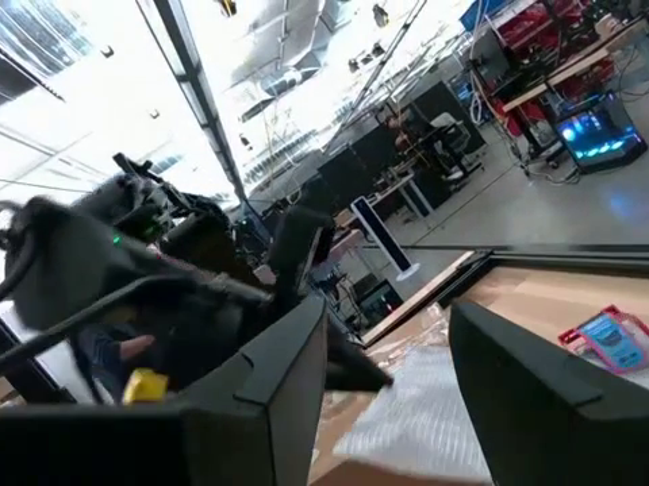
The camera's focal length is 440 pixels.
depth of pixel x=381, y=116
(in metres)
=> 4.665 metres from the camera.
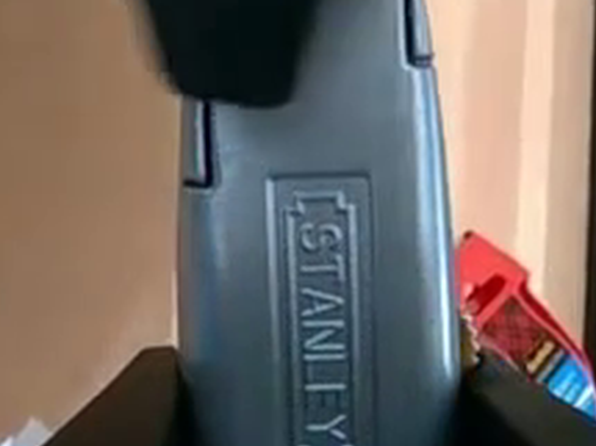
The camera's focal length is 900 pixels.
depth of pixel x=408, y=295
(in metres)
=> 0.092 metres from the camera.
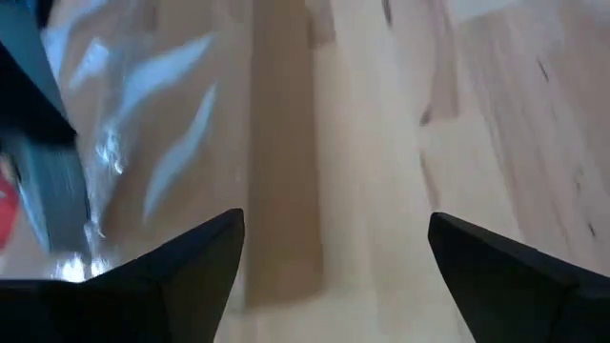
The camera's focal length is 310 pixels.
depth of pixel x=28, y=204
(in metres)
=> 0.156 metres from the camera.
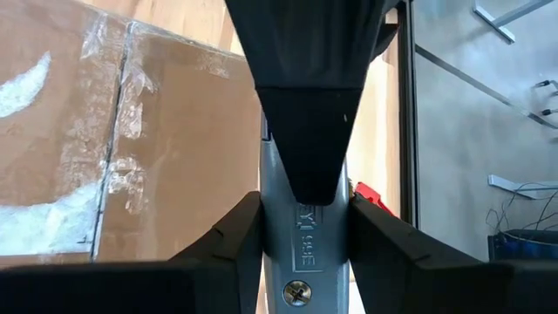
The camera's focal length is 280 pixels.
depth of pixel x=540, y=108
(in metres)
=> 2.966 metres from the camera.
